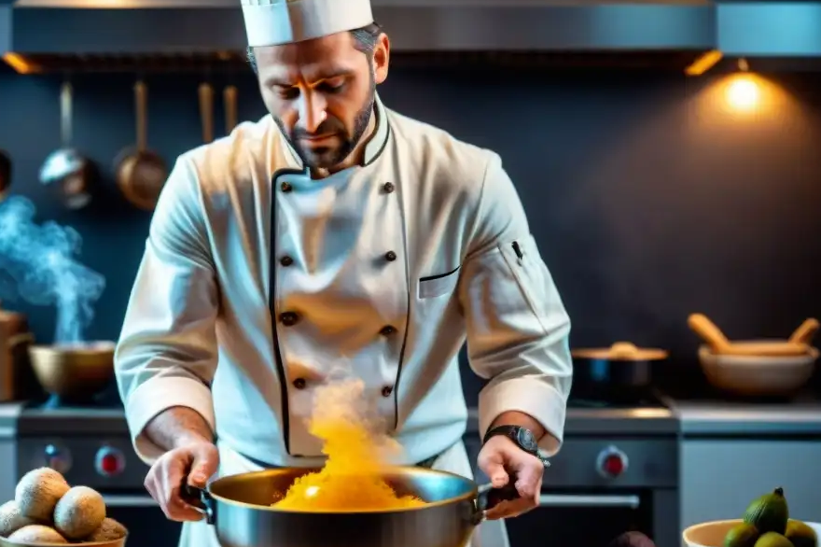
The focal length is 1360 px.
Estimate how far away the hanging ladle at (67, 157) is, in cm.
374.4
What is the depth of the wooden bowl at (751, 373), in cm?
340.0
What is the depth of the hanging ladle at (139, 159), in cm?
373.0
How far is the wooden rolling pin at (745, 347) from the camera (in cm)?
349.8
